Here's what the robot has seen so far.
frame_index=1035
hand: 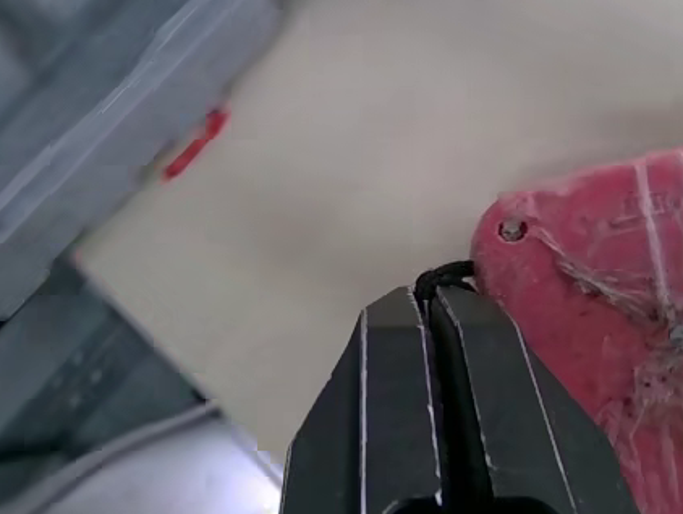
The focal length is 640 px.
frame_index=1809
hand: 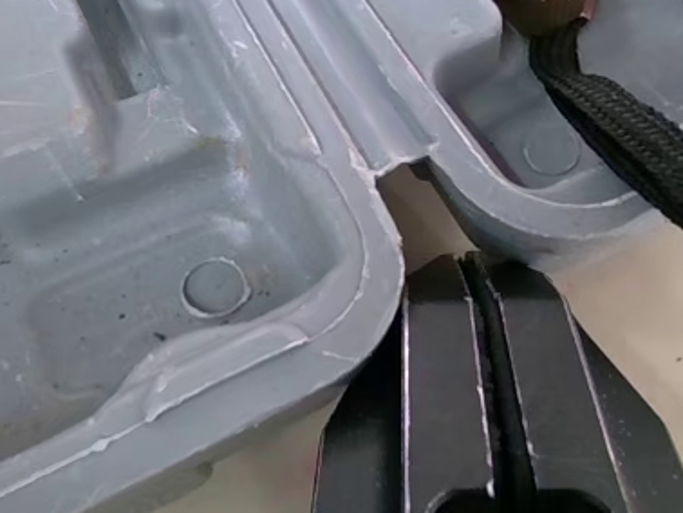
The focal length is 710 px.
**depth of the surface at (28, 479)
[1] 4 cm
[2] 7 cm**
[2]

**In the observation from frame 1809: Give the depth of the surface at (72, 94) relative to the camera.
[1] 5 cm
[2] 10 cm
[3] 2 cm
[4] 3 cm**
[2]

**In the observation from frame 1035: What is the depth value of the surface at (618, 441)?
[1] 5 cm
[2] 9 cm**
[2]

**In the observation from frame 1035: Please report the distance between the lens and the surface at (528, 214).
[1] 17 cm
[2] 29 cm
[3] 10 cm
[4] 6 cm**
[3]

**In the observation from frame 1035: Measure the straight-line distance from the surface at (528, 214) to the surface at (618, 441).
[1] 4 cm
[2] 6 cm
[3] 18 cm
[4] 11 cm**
[1]

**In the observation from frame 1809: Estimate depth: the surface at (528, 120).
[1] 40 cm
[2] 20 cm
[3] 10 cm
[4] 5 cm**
[3]

